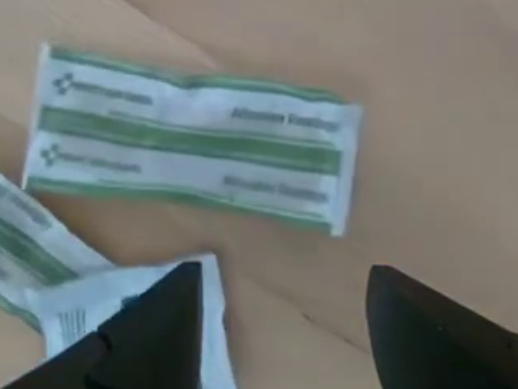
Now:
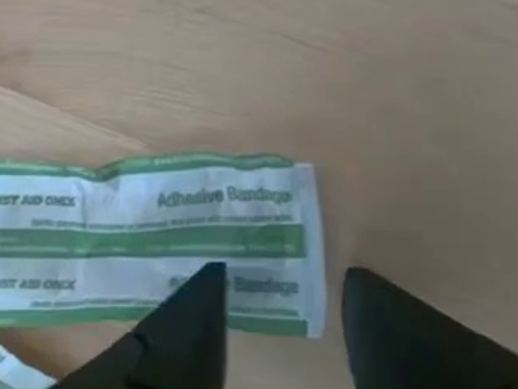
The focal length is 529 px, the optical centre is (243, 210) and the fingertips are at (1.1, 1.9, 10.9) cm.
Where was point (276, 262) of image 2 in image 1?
[314, 176]
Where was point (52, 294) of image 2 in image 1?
[118, 174]
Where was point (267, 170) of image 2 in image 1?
[325, 105]
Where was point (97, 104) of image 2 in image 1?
[189, 24]
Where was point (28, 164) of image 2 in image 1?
[118, 62]
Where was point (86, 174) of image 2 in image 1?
[172, 80]
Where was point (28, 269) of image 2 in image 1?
[98, 150]
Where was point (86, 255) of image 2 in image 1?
[154, 147]
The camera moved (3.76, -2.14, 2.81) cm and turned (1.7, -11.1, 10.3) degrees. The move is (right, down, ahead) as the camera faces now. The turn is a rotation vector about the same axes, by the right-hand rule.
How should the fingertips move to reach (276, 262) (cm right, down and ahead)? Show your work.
Same point in image 1: (314, 176)
Lens distortion: small
Corrected for the turn = (314, 176) rotated by (-1.7, 11.1, -10.3) degrees = (415, 168)
Disparity in x = 415 - 276 = 139 px
Pixels from centre = 415 - 243 = 172 px
Depth = (focal length · move right - pixels from centre · move ahead) / disparity = (529 · 3.76 - 172 · 2.81) / 139 = (1989.04 - 483.32) / 139 = 1505.72 / 139 = 10.8 cm
Right of the camera = (x - centre x) · depth / focal length = (276 - 243) · 10.8 / 529 = 0.7 cm
Down from the camera = (y - centre y) · depth / focal length = (262 - 210) · 10.8 / 529 = 1.1 cm
Offset = (right, down, depth) - fingertips = (0.7, 1.1, 10.8) - (1.1, 1.9, 10.9) = (-0.4, -0.8, -0.1) cm
Between the fingers? yes
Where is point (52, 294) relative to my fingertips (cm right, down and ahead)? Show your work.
Same point in image 1: (118, 174)
Lens distortion: small
Corrected for the turn = (118, 174) rotated by (-1.7, 11.1, -10.3) degrees = (219, 204)
Disparity in x = 219 - 52 = 167 px
Pixels from centre = 219 - 243 = -24 px
Depth = (focal length · move right - pixels from centre · move ahead) / disparity = (529 · 3.76 - (-24) · 2.81) / 167 = (1989.04 - (-67.44)) / 167 = 2056.48 / 167 = 12.3 cm
Right of the camera = (x - centre x) · depth / focal length = (52 - 243) · 12.3 / 529 = -4.4 cm
Down from the camera = (y - centre y) · depth / focal length = (294 - 210) · 12.3 / 529 = 2.0 cm
Offset = (right, down, depth) - fingertips = (-4.4, 2.0, 12.3) - (1.1, 1.9, 10.9) = (-5.5, 0.1, 1.4) cm
Between the fingers? no
